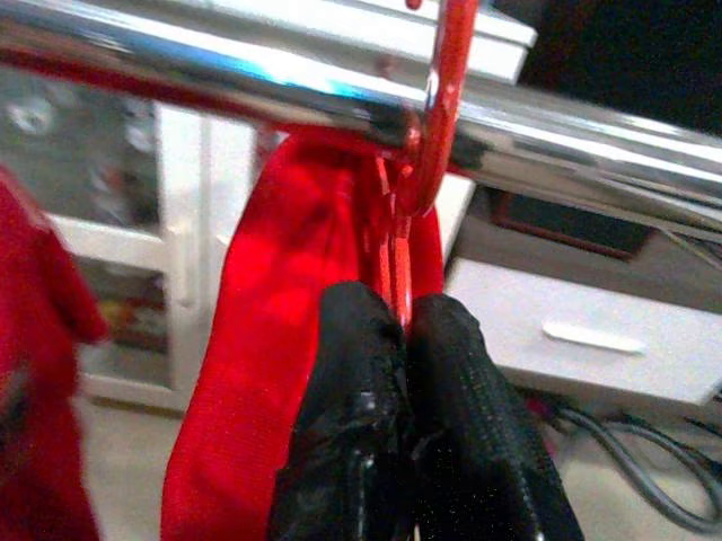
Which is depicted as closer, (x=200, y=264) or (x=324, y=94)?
(x=324, y=94)

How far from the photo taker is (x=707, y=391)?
0.896 m

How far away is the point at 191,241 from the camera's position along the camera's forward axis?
694mm

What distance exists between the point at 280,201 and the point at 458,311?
8.6 centimetres

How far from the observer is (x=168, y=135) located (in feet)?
1.951

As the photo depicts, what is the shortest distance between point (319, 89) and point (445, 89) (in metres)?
0.039

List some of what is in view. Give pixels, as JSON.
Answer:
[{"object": "hanger", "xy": [434, 124]}, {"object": "chrome rail", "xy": [170, 68]}]

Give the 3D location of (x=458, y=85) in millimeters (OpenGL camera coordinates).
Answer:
(17, 30, -76)

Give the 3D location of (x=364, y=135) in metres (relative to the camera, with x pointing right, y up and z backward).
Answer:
(0.002, 0.031, -0.109)

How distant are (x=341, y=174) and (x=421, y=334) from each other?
0.282 ft

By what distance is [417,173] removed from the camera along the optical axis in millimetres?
96

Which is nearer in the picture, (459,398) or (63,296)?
(459,398)

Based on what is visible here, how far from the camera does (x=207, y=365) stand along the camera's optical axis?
130mm

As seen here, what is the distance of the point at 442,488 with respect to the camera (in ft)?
0.198

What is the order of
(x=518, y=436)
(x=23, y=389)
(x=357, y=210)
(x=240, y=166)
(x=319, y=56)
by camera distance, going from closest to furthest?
(x=518, y=436)
(x=319, y=56)
(x=357, y=210)
(x=23, y=389)
(x=240, y=166)

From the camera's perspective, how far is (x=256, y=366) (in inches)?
5.17

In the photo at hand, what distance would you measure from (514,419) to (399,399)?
1.6 cm

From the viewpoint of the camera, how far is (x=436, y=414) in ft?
0.213
